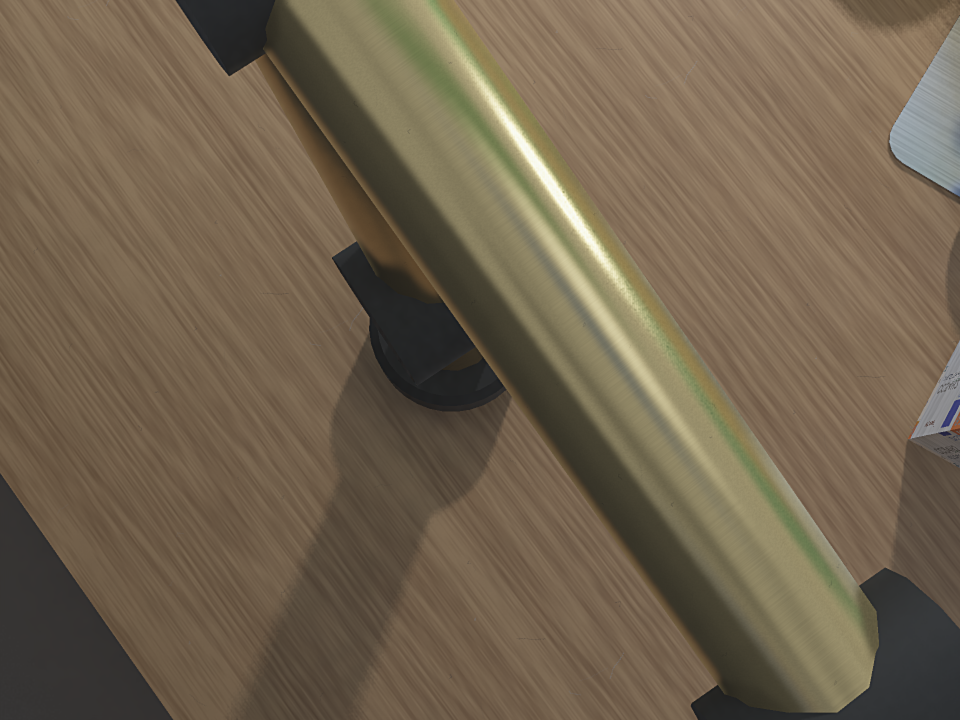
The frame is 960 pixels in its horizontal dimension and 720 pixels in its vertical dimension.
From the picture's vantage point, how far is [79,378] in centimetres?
58.1

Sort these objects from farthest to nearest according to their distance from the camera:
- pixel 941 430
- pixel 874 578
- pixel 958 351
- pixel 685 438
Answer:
pixel 958 351, pixel 941 430, pixel 874 578, pixel 685 438

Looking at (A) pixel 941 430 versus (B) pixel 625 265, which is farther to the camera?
(A) pixel 941 430

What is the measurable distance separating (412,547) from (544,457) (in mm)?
72

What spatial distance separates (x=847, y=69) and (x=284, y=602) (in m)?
0.358

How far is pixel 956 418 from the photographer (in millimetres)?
525

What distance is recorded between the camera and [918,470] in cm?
57.6

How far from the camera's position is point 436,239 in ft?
0.910

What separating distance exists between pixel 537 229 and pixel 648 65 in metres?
0.352

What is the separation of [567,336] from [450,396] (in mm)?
272

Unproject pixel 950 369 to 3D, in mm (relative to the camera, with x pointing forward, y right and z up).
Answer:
(572, 211, -4)

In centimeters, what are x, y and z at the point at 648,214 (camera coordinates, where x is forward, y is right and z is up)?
(59.1, 7.8, 6.7)

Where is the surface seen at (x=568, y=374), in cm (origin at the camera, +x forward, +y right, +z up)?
(27.8, 1.9, -0.3)

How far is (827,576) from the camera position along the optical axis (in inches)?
11.39

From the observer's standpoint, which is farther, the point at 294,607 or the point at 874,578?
the point at 294,607

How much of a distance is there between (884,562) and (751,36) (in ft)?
0.822

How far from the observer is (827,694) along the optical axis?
0.939ft

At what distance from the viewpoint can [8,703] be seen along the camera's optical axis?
1.372ft

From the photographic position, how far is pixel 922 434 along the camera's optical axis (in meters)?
0.559

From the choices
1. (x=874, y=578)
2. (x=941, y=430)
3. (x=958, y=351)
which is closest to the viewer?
(x=874, y=578)

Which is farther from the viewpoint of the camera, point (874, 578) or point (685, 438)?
point (874, 578)

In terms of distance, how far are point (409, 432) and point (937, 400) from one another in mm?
235

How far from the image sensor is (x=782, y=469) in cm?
57.6
